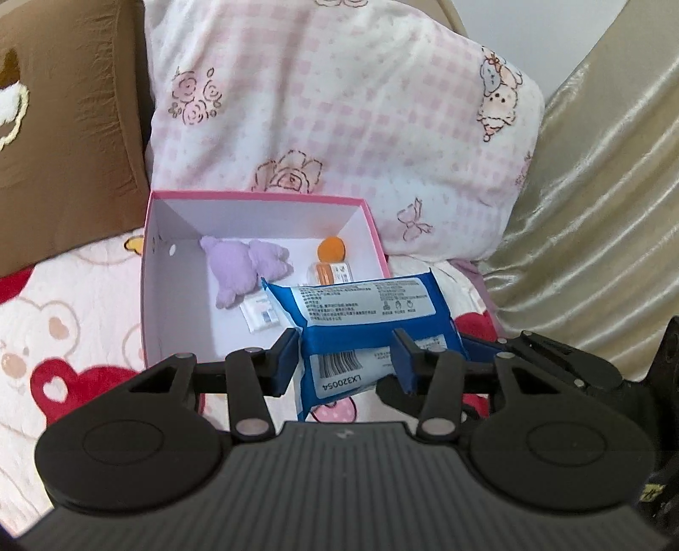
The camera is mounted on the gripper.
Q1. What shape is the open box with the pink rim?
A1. The open box is rectangular.

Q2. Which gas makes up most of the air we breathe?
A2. Nitrogen

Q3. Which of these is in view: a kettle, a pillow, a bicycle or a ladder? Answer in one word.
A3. Pillow

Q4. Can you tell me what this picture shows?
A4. A black gripper holds a blue and white packet over an open pink-rimmed box with a few small items inside, on a patterned bed with pillows.

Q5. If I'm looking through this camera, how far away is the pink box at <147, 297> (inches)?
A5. ~11.2 in

